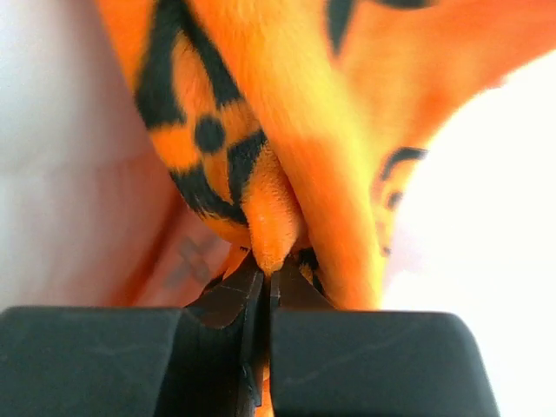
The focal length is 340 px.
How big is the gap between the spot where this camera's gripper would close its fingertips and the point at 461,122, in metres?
0.110

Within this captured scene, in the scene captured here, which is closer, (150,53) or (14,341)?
(14,341)

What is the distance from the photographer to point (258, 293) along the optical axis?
9.4cm

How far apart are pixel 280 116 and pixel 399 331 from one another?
0.253 ft

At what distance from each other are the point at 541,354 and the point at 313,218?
131 millimetres

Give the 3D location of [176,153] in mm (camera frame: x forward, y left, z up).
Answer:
(121, 38, 18)

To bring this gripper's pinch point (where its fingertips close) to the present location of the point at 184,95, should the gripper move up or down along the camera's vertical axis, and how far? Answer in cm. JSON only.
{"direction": "up", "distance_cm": 5.5}

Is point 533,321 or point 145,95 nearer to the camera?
point 145,95

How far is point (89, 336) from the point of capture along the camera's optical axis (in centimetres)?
3.5

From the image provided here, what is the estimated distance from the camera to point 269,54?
96 millimetres

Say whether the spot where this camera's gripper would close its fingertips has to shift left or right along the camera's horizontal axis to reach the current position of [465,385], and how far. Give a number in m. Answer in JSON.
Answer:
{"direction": "right", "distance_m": 0.022}

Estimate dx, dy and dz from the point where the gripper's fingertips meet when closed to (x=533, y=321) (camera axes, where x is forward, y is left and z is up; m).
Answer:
(0.011, -0.119, -0.034)

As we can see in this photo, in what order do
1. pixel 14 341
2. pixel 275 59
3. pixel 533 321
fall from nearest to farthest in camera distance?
pixel 14 341 → pixel 275 59 → pixel 533 321

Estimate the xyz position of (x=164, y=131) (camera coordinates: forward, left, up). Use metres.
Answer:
(0.119, 0.042, 0.025)

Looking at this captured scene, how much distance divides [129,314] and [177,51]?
0.313 ft

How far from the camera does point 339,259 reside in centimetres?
11.5

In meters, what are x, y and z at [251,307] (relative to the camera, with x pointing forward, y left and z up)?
(0.083, 0.009, -0.025)

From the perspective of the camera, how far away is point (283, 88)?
0.322 feet

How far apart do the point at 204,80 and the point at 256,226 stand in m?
0.050

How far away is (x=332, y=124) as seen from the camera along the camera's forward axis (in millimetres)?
104

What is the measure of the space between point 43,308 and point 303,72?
0.279 ft

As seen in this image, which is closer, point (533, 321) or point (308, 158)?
point (308, 158)

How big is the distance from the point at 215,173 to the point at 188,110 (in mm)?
22

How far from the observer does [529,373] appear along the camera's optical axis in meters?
0.158

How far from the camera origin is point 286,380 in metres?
0.032

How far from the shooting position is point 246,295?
0.089 meters

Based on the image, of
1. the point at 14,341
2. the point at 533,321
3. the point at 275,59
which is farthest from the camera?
the point at 533,321
